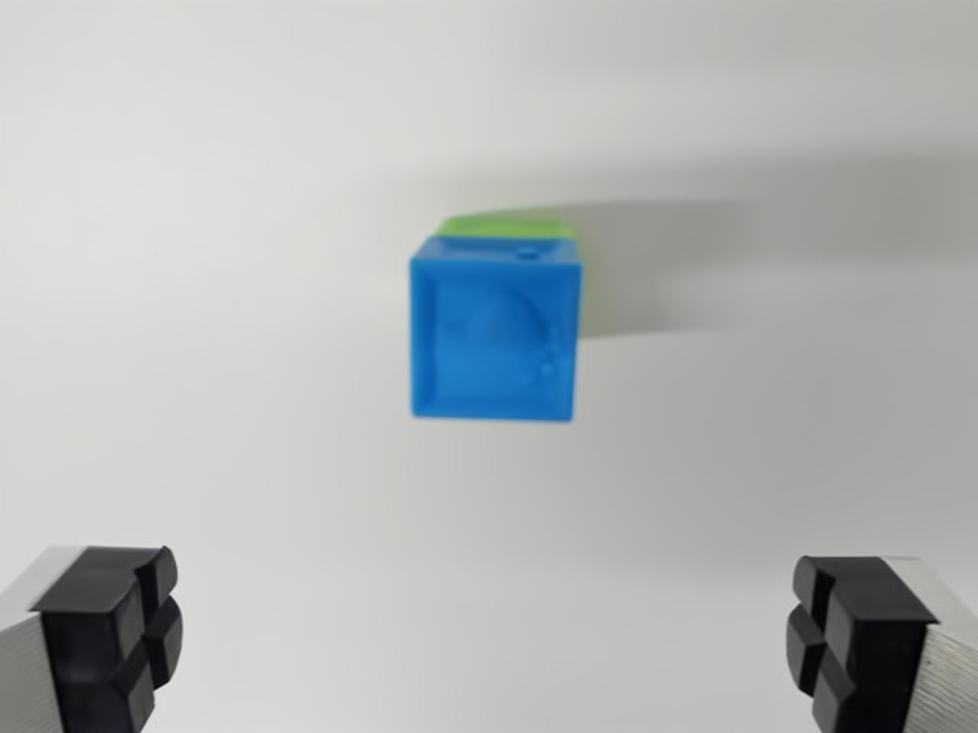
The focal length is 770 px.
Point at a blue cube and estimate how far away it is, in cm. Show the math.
Pixel: (494, 298)
Edge pixels: (411, 324), (576, 329)
Size in pixels = √((576 - 411)² + (329 - 324)²) = 165 px
True size ≈ 5.2 cm
Depth = focal length · true size / size in pixels = 770 · 5.2 / 165 = 24.3 cm
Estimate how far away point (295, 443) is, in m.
0.37
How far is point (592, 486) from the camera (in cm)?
37.1
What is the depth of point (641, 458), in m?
0.37
